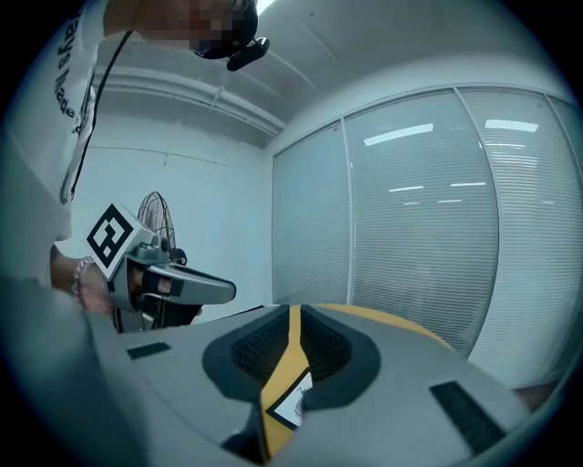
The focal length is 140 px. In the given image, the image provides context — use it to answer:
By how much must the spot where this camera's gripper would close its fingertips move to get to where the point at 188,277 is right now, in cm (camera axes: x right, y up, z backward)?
(-10.4, 0.9, -1.5)

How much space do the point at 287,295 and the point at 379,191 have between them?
1501 millimetres

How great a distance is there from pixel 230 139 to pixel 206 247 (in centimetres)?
157.1

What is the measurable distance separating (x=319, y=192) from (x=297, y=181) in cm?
36.7

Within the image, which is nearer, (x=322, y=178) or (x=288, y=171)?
(x=322, y=178)

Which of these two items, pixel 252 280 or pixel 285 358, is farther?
pixel 252 280

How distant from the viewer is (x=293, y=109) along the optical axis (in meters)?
1.610

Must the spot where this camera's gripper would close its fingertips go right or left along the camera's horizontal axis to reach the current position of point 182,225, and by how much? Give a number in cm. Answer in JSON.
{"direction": "left", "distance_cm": 123.9}

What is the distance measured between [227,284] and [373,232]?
1.093m

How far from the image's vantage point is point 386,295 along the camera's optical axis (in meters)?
0.886

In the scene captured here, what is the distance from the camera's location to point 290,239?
1.629m

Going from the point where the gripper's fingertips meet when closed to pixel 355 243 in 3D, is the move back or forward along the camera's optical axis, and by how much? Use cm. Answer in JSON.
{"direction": "forward", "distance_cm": 97.7}

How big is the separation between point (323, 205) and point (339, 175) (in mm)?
320

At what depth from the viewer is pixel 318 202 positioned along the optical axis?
135.5 cm

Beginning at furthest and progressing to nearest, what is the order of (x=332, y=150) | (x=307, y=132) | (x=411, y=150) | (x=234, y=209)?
1. (x=234, y=209)
2. (x=307, y=132)
3. (x=332, y=150)
4. (x=411, y=150)

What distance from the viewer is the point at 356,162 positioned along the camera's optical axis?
1.064 m

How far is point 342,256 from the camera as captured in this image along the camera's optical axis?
116.0cm

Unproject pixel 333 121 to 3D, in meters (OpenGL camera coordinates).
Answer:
(0.427, 1.196, -1.178)

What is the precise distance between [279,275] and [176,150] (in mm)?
2060

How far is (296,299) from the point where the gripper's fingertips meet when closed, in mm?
1599

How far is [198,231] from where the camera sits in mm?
1429

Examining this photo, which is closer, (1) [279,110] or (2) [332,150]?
(2) [332,150]

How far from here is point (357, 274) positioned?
1067 mm

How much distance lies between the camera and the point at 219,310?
1522mm

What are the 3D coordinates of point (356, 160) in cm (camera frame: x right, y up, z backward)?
(55.7, 65.5, -106.4)

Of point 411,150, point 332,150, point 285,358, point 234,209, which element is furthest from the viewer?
point 234,209

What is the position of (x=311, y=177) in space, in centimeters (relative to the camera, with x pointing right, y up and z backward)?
(20.2, 62.5, -141.1)
